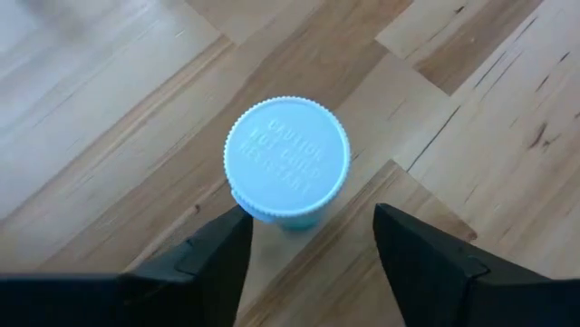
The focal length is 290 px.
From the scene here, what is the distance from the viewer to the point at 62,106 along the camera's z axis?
0.139 meters

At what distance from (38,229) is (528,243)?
20.1 centimetres

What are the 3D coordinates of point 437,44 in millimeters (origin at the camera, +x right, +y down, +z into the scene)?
(69, -58, 139)

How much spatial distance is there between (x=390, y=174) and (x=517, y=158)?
2.16 inches

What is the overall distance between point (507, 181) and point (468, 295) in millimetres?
83

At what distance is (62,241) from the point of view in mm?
122

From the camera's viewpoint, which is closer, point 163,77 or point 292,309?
point 292,309

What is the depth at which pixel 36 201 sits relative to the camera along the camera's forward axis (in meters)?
0.127

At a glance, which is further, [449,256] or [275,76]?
[275,76]

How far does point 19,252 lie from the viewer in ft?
0.398

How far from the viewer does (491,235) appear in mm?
116

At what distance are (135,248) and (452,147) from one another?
140mm

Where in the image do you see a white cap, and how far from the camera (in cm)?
(285,163), 5.8 cm

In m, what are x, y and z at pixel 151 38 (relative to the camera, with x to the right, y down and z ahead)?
(-0.071, -0.064, 0.147)

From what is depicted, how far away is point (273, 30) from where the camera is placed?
0.145m

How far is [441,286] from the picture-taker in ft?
0.224

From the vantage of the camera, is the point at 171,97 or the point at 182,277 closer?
the point at 182,277

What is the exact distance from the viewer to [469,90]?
0.433 ft
